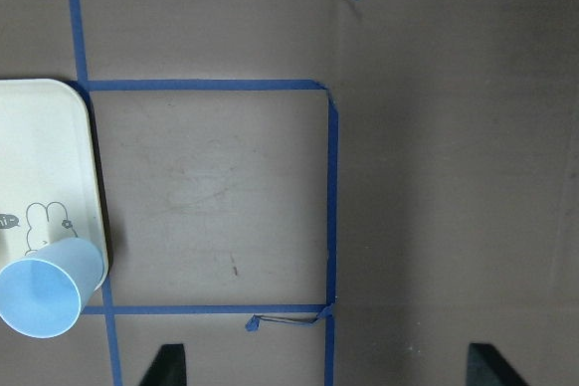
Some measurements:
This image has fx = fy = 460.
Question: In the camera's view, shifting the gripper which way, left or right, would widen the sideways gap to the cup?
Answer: right

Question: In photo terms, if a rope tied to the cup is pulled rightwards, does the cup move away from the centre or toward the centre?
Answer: toward the centre

